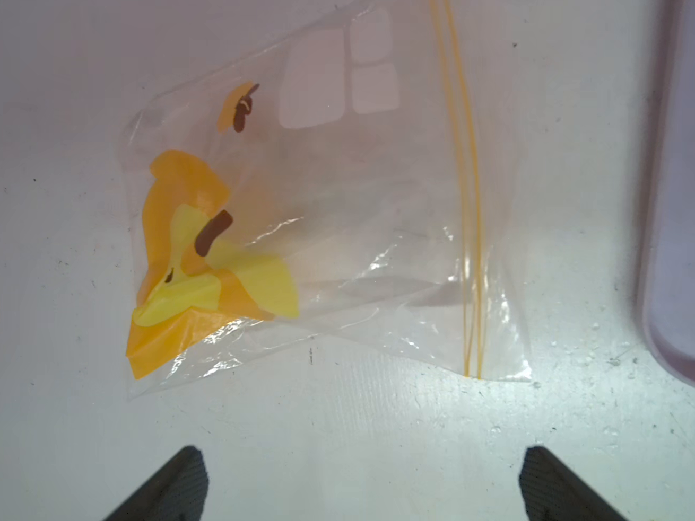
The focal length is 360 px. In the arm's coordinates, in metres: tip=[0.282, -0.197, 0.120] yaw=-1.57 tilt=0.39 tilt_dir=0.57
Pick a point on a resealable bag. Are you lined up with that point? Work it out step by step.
Resealable bag: pixel (346, 203)
Spot straight below the gripper: (402, 332)
Offset right in the image ≈ -0.031 m
Offset up in the image ≈ 0.067 m
Image right, in the arm's axes = (cos(yaw), sin(yaw)) = (cos(-1.57), sin(-1.57)) = (0.001, -1.000)
Image up, in the arm's axes = (-sin(yaw), cos(yaw)) = (1.000, 0.001)
Move = offset right × image right + offset up × image up = -0.031 × (0.001, -1.000) + 0.067 × (1.000, 0.001) = (0.067, 0.031) m
Target = tip + move = (0.282, -0.197) + (0.067, 0.031) = (0.349, -0.166) m
Length of the move = √(0.067² + 0.031²) = 0.074 m
Lined up (within 0.02 m)? 0.074 ≥ 0.02, so no
